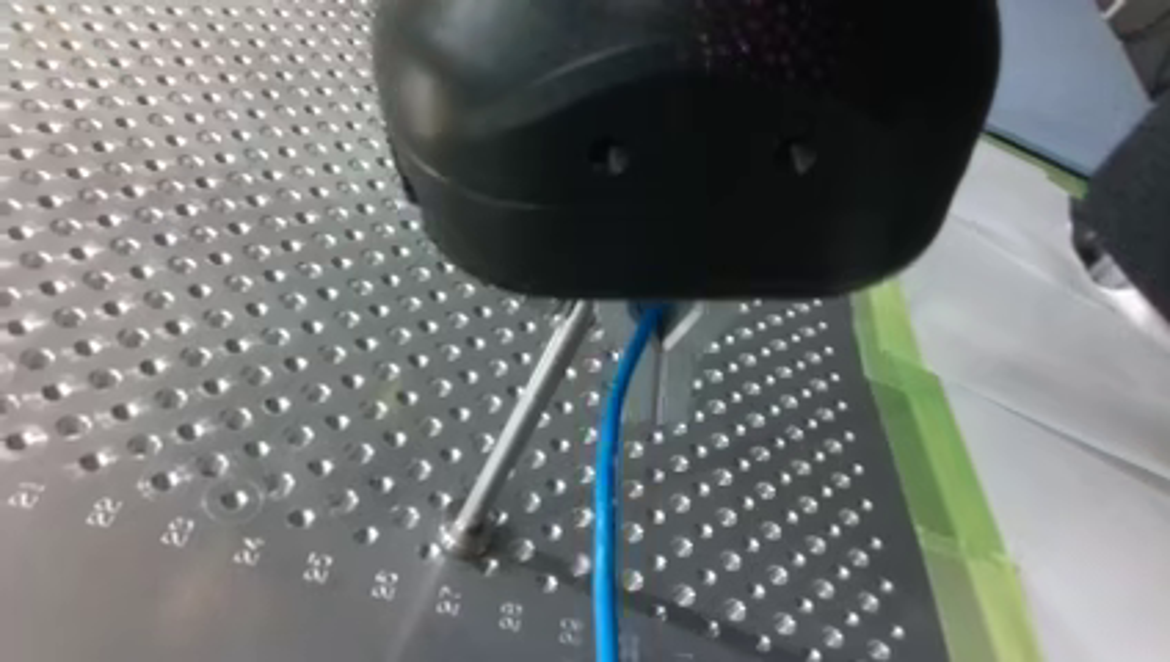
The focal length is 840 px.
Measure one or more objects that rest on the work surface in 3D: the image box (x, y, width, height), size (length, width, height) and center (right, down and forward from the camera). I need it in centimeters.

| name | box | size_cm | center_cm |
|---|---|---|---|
| metal rod | [442, 301, 151, 256] | [1.1, 1.1, 10.2] | [-2.2, 3.5, 23.9] |

